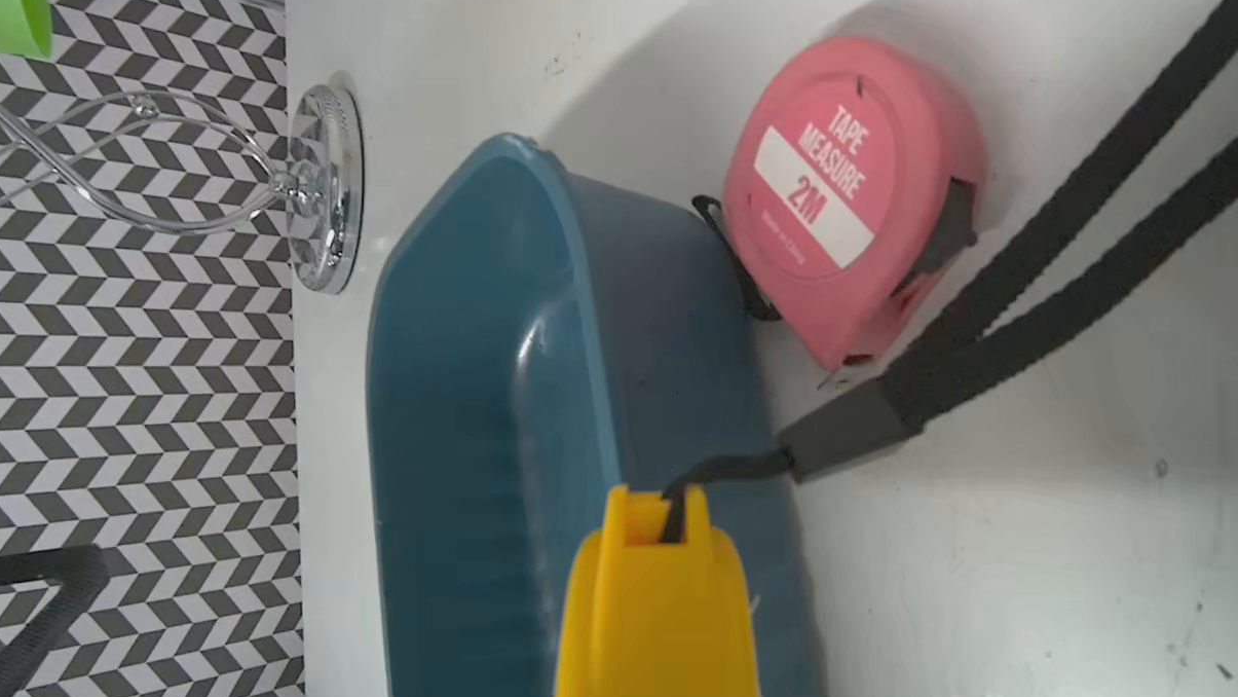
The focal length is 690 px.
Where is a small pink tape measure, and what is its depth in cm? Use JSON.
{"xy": [859, 159], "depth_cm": 14.7}
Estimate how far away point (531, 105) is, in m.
0.291
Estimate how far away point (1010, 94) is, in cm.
14.3
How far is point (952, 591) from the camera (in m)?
0.151
